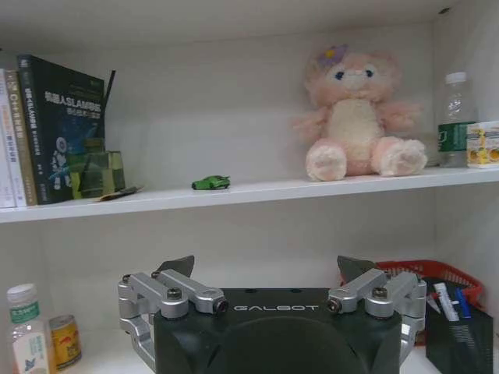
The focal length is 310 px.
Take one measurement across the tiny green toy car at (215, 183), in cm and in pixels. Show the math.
Real size ≈ 7.5 cm
Edge pixels: (192, 183), (230, 183)
Size in the image = 230 - 192 = 38 px
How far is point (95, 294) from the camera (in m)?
0.758
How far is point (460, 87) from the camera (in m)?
0.577
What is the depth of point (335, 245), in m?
0.749
